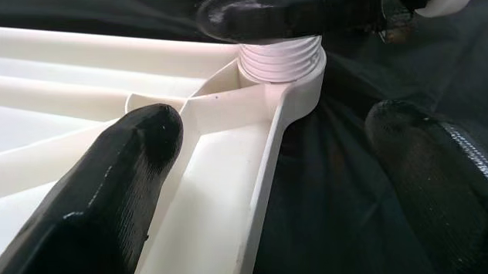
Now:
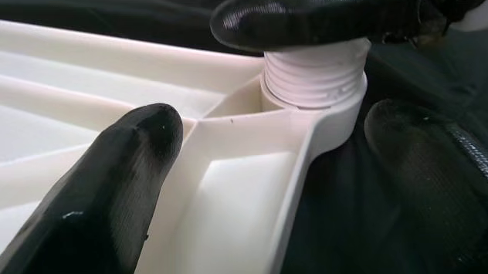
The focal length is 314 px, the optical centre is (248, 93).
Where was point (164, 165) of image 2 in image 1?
on the gripper
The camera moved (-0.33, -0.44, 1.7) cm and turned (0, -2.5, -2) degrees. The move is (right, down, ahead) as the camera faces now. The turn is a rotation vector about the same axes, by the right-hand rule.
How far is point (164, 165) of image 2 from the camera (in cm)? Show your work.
Same point in image 1: it moves with the camera, so can't triangulate
Estimated depth ≈ 8.8 cm
